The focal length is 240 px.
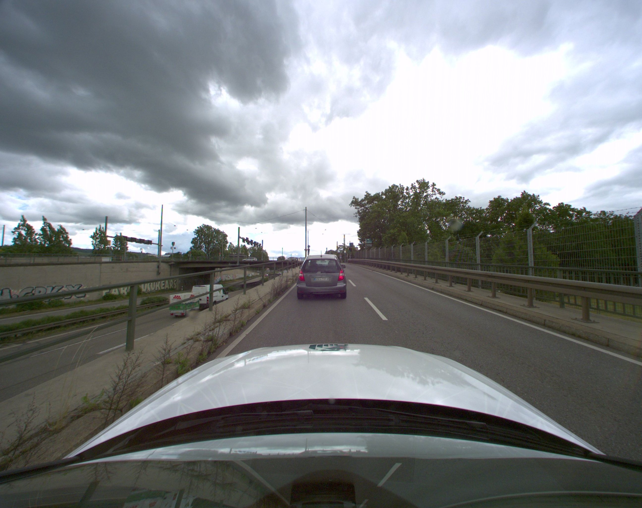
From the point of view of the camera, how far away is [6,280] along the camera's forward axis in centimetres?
2579

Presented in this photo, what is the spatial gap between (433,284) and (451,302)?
3390mm

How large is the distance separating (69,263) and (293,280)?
3747 centimetres

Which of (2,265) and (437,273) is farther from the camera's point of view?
(2,265)

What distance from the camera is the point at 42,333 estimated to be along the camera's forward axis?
1632 centimetres

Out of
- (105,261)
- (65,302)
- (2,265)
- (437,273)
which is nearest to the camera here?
(437,273)

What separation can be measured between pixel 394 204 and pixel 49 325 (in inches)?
1598

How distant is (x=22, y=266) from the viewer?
27.1 m

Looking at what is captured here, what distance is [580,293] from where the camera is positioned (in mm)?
4882

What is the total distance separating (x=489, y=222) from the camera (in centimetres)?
5503

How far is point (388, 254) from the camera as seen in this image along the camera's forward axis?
2329 centimetres

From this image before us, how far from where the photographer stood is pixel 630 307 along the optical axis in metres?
4.79

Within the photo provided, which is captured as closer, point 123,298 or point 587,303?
point 587,303

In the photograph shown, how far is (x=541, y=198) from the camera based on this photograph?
58.6 m

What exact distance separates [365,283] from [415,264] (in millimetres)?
3411

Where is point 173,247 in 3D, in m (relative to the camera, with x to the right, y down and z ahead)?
(-34.25, -1.05, 54.02)

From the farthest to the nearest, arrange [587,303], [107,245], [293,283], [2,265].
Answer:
[107,245], [2,265], [293,283], [587,303]

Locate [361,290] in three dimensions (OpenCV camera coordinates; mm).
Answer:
(1522, 1581, 10263)

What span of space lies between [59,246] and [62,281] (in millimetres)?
16258

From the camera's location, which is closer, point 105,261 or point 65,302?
point 65,302

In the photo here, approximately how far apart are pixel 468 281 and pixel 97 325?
86.4 ft

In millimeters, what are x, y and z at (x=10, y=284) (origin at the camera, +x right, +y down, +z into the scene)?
(-34201, 3364, 26093)

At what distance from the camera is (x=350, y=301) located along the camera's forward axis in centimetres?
781
